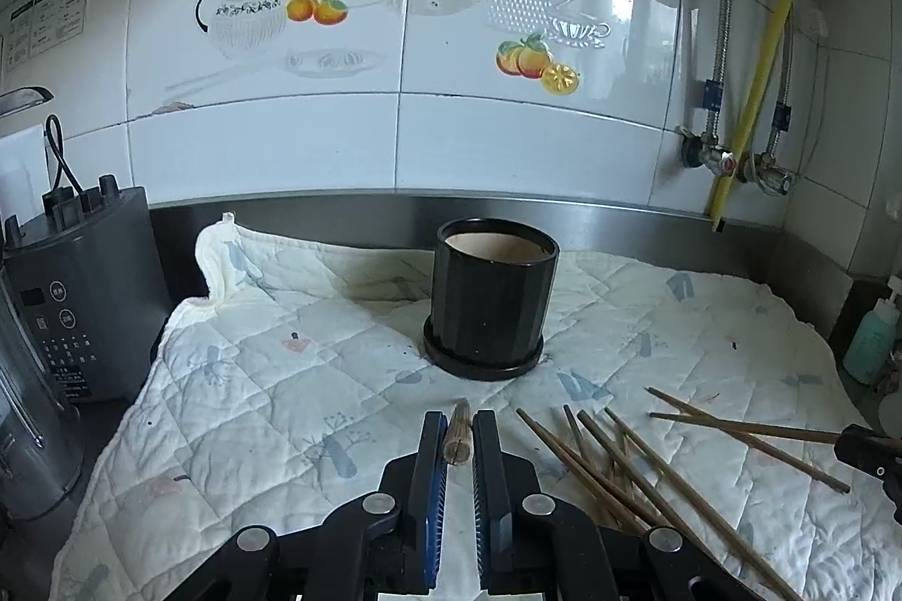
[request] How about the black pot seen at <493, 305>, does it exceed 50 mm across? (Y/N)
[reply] Y
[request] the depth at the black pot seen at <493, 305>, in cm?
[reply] Its depth is about 32.4 cm.
